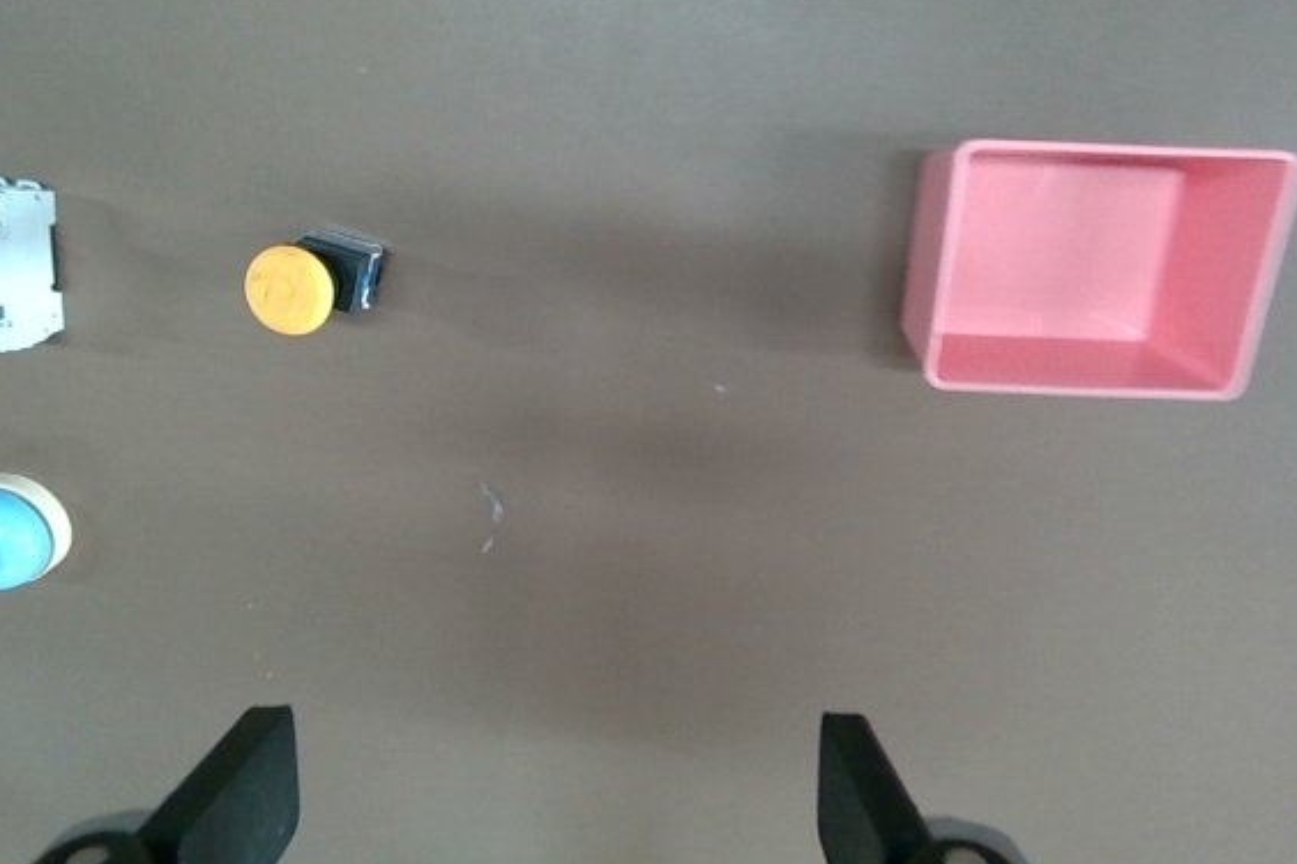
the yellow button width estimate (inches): 1.5
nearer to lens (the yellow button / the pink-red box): yellow button
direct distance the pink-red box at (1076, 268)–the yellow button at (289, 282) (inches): 15.1
